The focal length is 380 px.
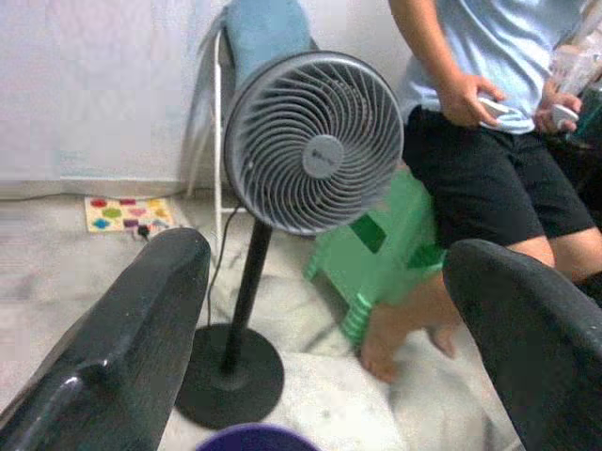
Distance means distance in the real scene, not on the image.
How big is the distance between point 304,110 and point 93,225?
100.7 centimetres

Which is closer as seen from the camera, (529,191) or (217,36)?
(529,191)

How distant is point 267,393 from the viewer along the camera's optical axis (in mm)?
942

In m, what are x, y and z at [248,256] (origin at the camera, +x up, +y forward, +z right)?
(-0.061, 0.771, -0.112)

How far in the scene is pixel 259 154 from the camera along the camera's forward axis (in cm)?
51.9

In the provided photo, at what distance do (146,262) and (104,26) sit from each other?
1.288 m

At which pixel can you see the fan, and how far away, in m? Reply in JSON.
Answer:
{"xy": [314, 144], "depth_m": 0.526}

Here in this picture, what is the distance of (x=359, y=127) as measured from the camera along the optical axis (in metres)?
0.544

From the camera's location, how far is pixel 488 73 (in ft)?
2.842

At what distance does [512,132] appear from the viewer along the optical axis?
922 millimetres

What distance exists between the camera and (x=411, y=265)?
109.3 cm

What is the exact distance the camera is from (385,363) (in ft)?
3.624

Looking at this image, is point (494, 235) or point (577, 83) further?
point (577, 83)

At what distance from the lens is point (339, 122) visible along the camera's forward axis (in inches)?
20.97

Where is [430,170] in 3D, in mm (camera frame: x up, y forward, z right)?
(129, 898, 293)

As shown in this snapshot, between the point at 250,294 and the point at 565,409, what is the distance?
777mm

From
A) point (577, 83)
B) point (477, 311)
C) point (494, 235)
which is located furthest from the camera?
point (577, 83)

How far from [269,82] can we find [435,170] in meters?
0.539
